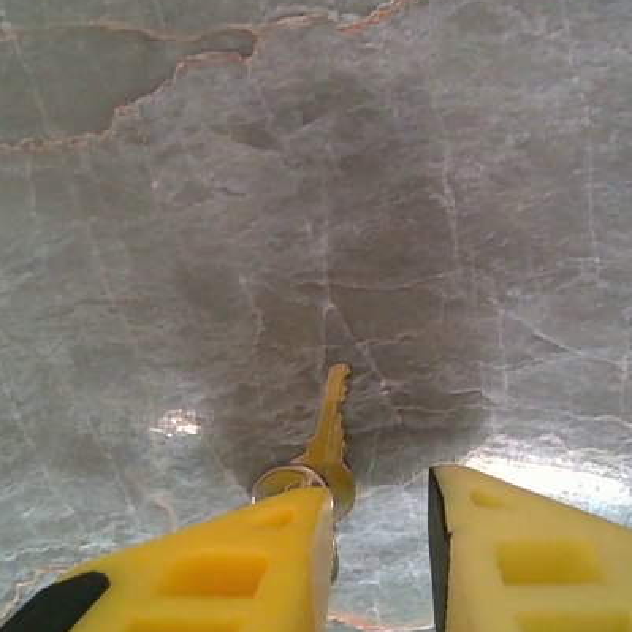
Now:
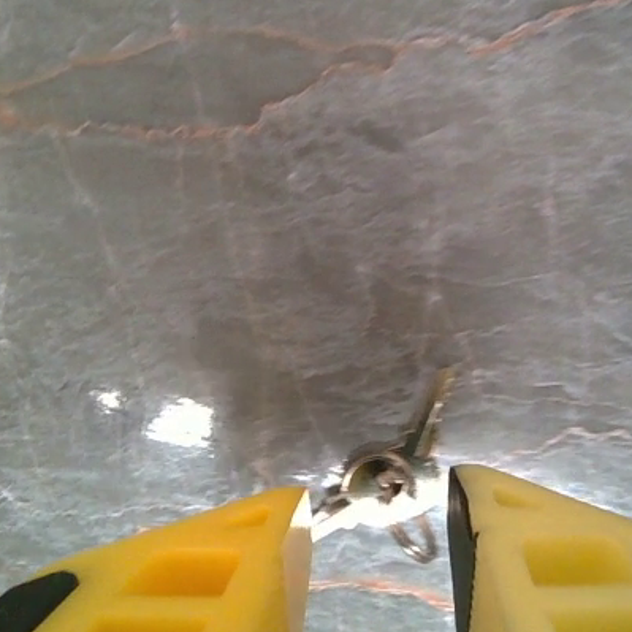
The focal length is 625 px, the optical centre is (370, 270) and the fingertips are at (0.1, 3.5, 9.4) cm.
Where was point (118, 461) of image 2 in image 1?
[4, 503]
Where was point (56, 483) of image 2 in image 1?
out of view
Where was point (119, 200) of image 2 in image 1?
out of view
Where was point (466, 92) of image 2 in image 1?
[341, 76]
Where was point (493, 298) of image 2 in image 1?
[394, 302]
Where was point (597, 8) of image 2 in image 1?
out of view
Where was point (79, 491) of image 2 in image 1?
out of view
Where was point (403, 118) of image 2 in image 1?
[273, 110]
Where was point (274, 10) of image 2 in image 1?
out of view
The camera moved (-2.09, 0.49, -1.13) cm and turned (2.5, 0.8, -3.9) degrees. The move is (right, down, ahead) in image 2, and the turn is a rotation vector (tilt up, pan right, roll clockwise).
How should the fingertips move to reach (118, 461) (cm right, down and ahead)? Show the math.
Same point in image 1: (4, 503)
Lens distortion: small
Corrected for the turn = (4, 503) rotated by (-2.5, -0.8, 3.9) degrees = (-30, 510)
Disparity in x = -30 - 118 = -148 px
Pixels from centre = -30 - 370 = -400 px
Depth = (focal length * move right - pixels from centre * move ahead) / disparity = (625 * (-2.09) - (-400) * (-1.13)) / (-148) = (-1306.25 - 452) / (-148) = -1758.25 / (-148) = 11.9 cm
Right of the camera = (x - centre x) * depth / focal length = (118 - 370) * 11.9 / 625 = -4.8 cm
Down from the camera = (y - centre y) * depth / focal length = (461 - 270) * 11.9 / 625 = 3.6 cm
Offset = (right, down, depth) - fingertips = (-4.8, 3.6, 11.9) - (0.1, 3.5, 9.4) = (-4.9, 0.1, 2.5) cm
Between the fingers? no
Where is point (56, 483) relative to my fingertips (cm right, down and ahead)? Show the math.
Same point in image 1: out of view, so can't triangulate
Depth by eye: about 11.7 cm
Right of the camera = (x - centre x) * depth / focal length = (56 - 370) * 11.7 / 625 = -5.9 cm
Down from the camera = (y - centre y) * depth / focal length = (483 - 270) * 11.7 / 625 = 4.0 cm
Offset = (right, down, depth) - fingertips = (-5.9, 4.0, 11.7) - (0.1, 3.5, 9.4) = (-6.0, 0.5, 2.3) cm
Between the fingers? no
